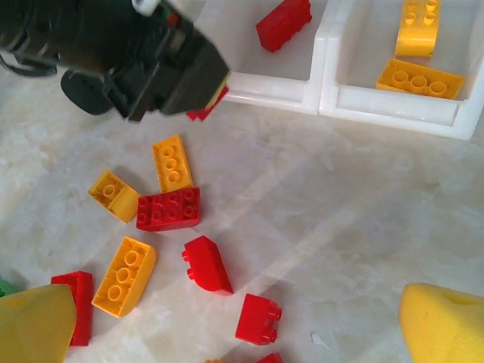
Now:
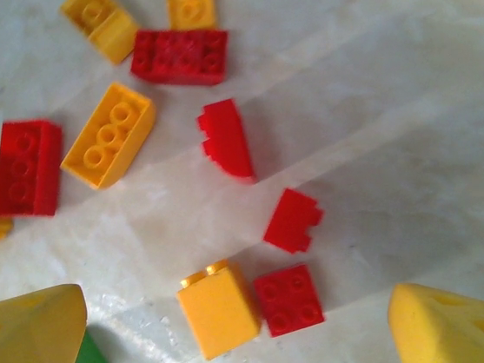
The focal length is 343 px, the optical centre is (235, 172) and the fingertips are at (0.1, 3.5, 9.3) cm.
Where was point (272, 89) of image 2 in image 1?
[236, 221]
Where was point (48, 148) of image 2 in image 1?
[82, 291]
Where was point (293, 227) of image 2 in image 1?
[255, 324]
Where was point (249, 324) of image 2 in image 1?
out of view
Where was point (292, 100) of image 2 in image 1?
[251, 226]
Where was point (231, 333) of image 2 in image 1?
out of view
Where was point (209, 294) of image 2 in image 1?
out of view
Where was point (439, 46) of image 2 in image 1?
[345, 170]
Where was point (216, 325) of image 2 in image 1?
out of view
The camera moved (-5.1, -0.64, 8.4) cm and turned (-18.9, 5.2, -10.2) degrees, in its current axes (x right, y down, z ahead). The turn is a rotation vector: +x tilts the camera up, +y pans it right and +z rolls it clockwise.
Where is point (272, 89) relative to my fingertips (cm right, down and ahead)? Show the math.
Match in image 1: (236, 221)
Lens distortion: small
With the camera's turn undone = (236, 221) rotated by (18.9, -5.2, 10.2) degrees = (206, 104)
Disparity in x = 206 - 272 = -66 px
Pixels from centre = 206 - 235 = -29 px
Depth = (focal length * move right - pixels from centre * move ahead) / disparity = (343 * (-5.1) - (-29) * 8.4) / (-66) = (-1749.3 - (-243.6)) / (-66) = -1505.7 / (-66) = 22.8 cm
Right of the camera = (x - centre x) * depth / focal length = (272 - 235) * 22.8 / 343 = 2.5 cm
Down from the camera = (y - centre y) * depth / focal length = (89 - 172) * 22.8 / 343 = -5.5 cm
Offset = (right, down, depth) - fingertips = (2.5, -5.5, 22.8) - (0.1, 3.5, 9.3) = (2.4, -9.0, 13.5) cm
Between the fingers? no
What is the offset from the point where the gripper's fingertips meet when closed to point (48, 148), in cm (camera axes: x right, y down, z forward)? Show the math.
Match in image 1: (82, 291)
Lens distortion: small
With the camera's turn undone = (82, 291) rotated by (18.9, -5.2, 10.2) degrees = (42, 145)
Disparity in x = 42 - 48 = -6 px, too small to triangulate
Depth by eye ≈ 22.5 cm
Right of the camera = (x - centre x) * depth / focal length = (48 - 235) * 22.5 / 343 = -12.3 cm
Down from the camera = (y - centre y) * depth / focal length = (148 - 172) * 22.5 / 343 = -1.6 cm
Offset = (right, down, depth) - fingertips = (-12.3, -1.6, 22.5) - (0.1, 3.5, 9.3) = (-12.4, -5.1, 13.2) cm
Between the fingers? no
